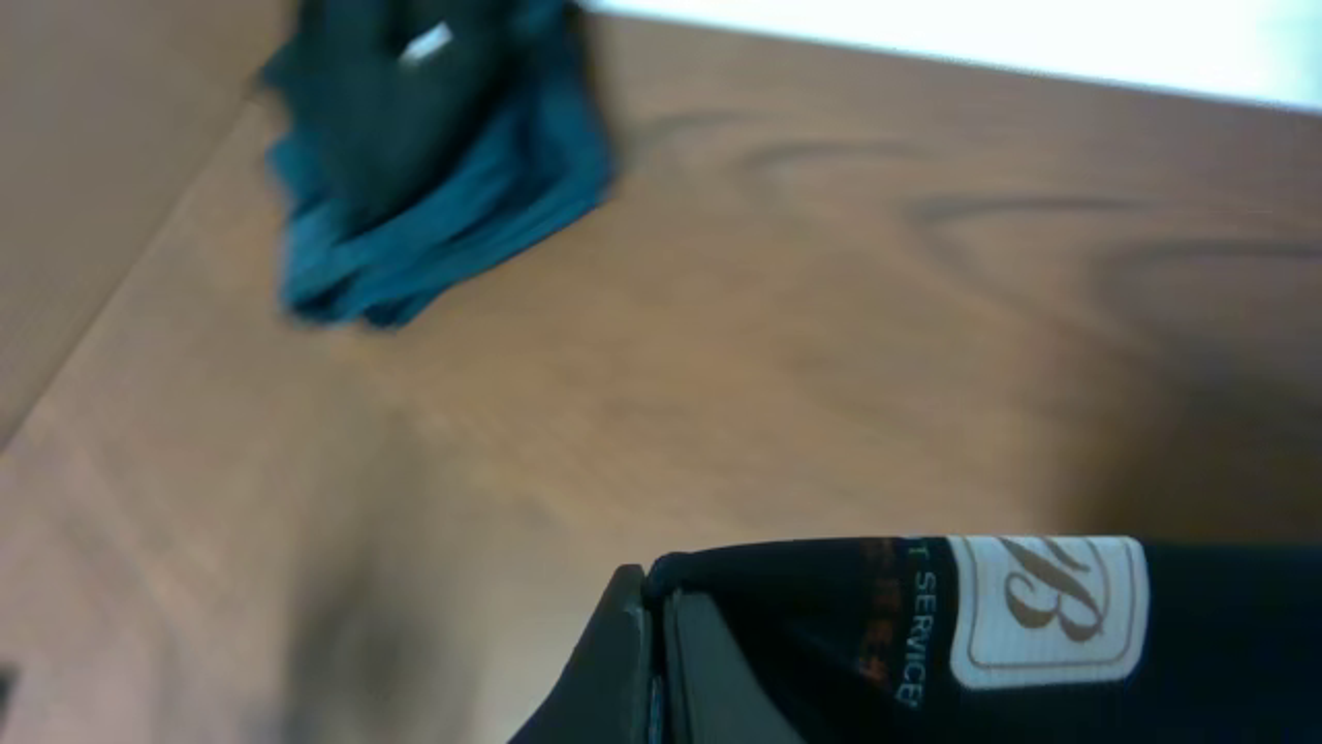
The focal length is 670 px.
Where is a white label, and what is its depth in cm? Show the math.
Pixel: (1054, 590)
Opposite edges: (1050, 538), (1050, 683)
Span in pixels = 683 - 538 = 145 px
True span: about 2.0 cm
Distance = focal length * true span / span in pixels = 670 * 2.0 / 145 = 9.2 cm
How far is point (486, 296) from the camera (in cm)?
47.8
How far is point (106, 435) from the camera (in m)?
0.62
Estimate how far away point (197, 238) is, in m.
0.67
